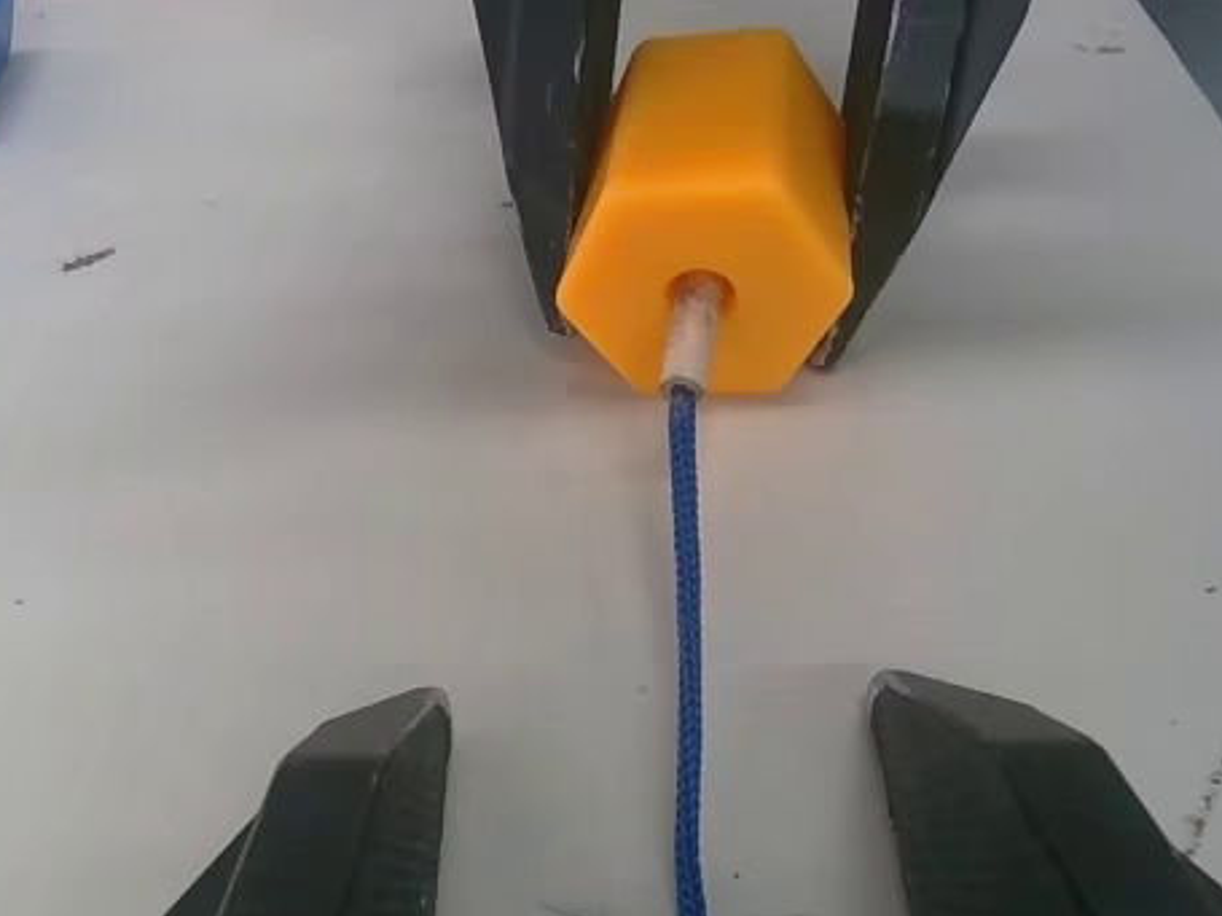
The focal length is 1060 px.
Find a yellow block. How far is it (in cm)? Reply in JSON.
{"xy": [723, 149], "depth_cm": 10.4}
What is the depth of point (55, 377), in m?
0.14
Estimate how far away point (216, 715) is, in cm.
10.6
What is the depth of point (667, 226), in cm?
10.5
